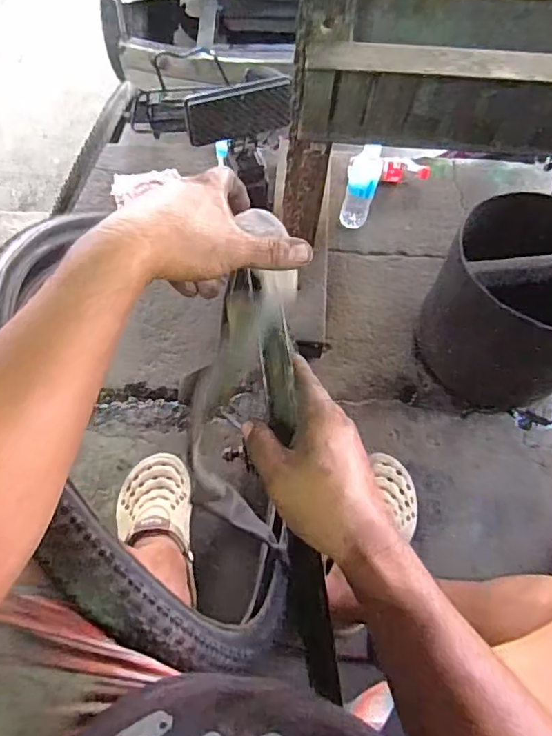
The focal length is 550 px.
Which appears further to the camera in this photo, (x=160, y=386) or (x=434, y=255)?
(x=434, y=255)

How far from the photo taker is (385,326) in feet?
3.848

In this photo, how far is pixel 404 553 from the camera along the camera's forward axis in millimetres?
383

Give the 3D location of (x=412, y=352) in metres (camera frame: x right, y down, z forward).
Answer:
(0.274, -0.033, 1.138)

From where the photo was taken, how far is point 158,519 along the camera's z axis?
2.861 feet

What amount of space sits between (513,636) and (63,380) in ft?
1.668

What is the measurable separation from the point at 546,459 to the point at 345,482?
785mm

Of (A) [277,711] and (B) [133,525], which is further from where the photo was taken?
(B) [133,525]

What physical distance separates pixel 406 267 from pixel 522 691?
39.06 inches

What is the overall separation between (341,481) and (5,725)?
0.330 metres

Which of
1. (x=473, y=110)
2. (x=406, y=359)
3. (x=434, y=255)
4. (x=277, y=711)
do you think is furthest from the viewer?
(x=434, y=255)

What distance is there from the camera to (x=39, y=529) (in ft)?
1.140

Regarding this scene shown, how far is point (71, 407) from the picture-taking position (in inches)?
13.48

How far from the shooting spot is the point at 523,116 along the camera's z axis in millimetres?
811

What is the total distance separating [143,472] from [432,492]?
1.659 feet

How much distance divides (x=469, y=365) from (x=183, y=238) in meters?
0.813

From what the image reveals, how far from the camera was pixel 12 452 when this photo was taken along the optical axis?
1.055ft

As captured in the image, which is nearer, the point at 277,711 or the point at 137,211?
the point at 137,211

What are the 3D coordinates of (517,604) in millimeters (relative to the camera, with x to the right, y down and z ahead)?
(248, 242, 606)

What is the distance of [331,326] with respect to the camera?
1145mm

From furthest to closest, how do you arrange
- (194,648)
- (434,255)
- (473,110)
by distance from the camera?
(434,255)
(473,110)
(194,648)

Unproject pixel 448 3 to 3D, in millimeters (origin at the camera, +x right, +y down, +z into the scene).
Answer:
(278, -588, 862)

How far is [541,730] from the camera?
360 millimetres
